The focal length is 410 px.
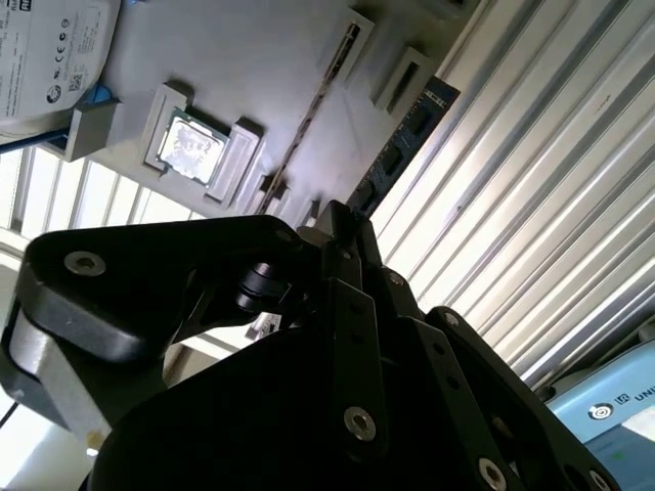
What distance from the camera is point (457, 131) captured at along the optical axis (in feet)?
0.82

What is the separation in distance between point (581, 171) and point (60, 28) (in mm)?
300

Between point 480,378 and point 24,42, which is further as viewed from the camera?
point 24,42

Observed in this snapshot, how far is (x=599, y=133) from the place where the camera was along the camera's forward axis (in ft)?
0.81

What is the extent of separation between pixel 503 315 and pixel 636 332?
0.10 meters

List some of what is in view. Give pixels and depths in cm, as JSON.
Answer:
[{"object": "ram", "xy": [401, 143], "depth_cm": 14.0}]

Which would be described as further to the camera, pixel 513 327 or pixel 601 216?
pixel 513 327

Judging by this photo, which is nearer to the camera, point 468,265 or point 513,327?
point 468,265

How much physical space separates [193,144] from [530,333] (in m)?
0.29

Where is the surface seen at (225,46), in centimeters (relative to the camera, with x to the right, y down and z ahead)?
(-5.7, -11.3, 22.9)

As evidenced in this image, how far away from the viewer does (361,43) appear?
0.21 m

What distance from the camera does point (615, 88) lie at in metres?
0.23

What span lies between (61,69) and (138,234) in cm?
17.0

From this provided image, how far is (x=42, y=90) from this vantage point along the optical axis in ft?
0.64

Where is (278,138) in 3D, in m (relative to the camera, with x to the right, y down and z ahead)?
(-0.029, -0.066, 0.252)

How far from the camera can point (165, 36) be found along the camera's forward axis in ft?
0.75

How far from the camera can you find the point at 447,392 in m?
0.08

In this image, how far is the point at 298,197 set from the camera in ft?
0.88
